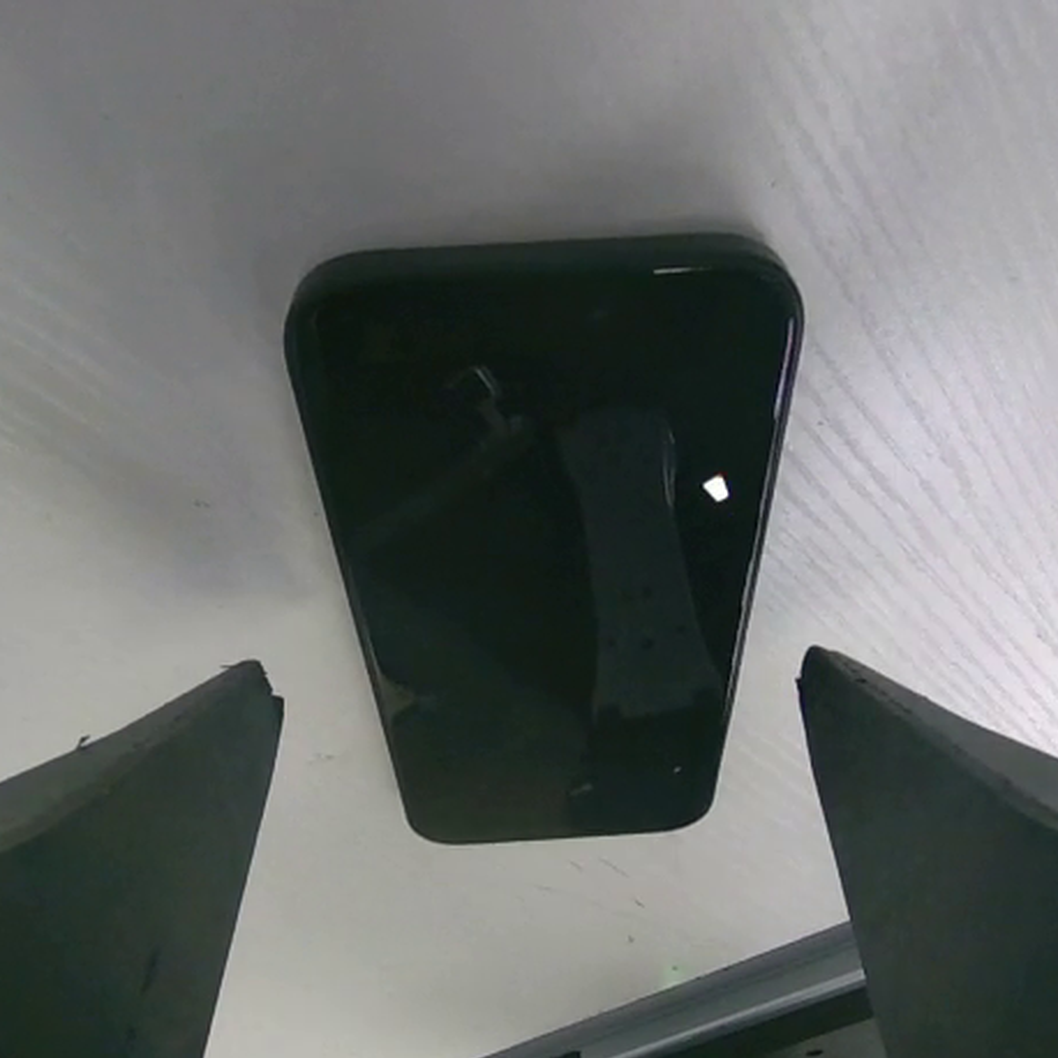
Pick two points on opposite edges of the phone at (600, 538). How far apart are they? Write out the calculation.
True size ≈ 7.1 cm
Edges: (337, 551), (764, 530)
Size in the image = √((764 − 337)² + (551 − 530)²) = 428 px
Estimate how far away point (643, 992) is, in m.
0.30
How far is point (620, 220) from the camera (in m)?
0.12
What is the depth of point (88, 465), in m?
0.14
